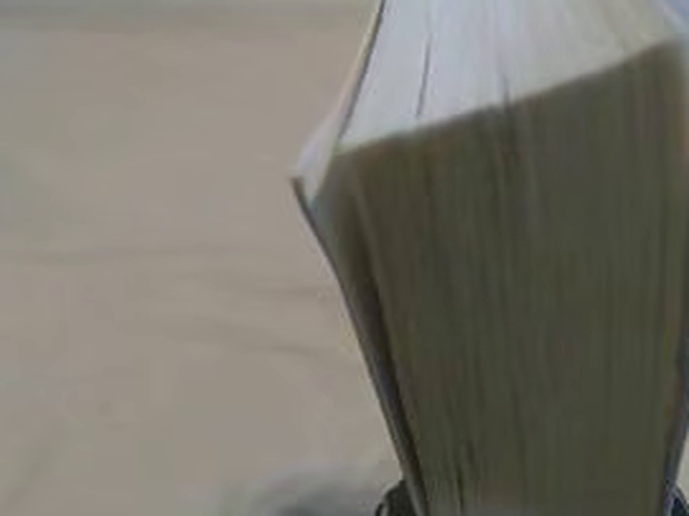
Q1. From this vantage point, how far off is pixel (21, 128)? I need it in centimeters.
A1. Depth: 88.5 centimeters.

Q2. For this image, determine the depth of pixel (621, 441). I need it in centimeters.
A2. It's roughly 6.0 centimeters from the lens.

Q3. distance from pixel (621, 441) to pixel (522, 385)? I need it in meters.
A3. Approximately 0.007 meters.

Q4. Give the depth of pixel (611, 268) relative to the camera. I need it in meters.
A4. It's about 0.057 meters away.

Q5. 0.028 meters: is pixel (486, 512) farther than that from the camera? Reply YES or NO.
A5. YES

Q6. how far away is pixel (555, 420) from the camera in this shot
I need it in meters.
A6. It's roughly 0.059 meters from the lens.

